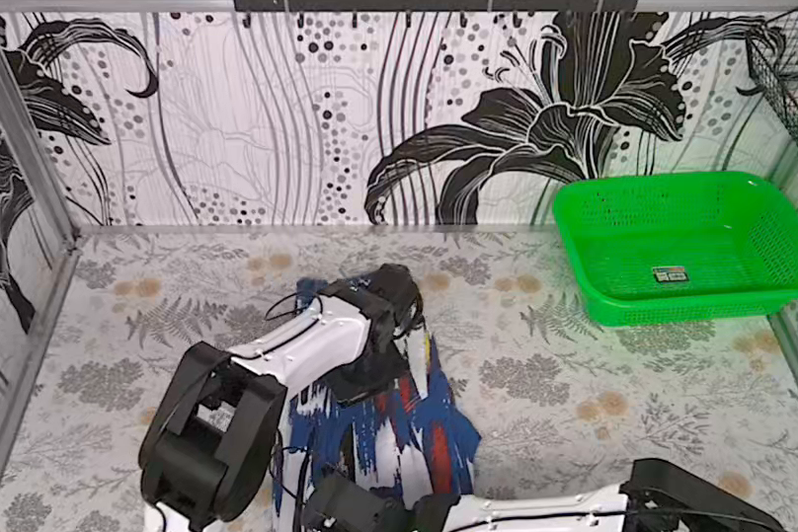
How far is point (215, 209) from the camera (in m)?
1.25
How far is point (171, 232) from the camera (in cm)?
124.6
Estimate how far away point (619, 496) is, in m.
0.52
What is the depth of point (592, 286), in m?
1.03
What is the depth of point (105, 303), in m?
1.15
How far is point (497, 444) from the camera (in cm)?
98.1
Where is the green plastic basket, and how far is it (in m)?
(636, 256), 1.185 m
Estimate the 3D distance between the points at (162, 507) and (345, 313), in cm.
25.9
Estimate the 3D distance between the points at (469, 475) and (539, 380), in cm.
20.0
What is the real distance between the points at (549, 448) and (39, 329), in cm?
81.4
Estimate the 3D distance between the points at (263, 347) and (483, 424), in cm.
45.8
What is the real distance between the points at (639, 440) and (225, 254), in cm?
70.2
